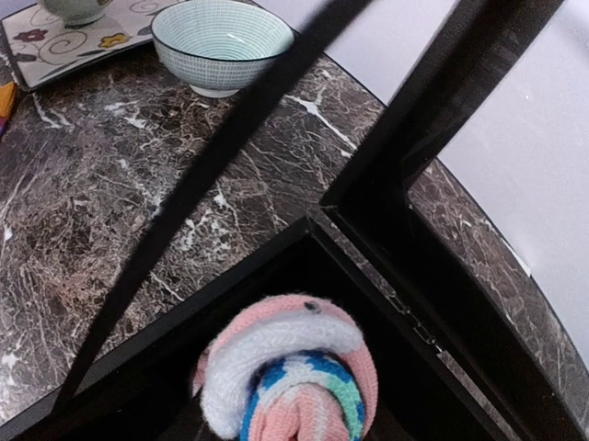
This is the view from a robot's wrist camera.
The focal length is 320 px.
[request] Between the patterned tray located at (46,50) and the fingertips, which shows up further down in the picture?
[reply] the fingertips
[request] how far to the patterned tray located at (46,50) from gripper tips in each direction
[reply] left 238 mm, up 146 mm, forward 207 mm
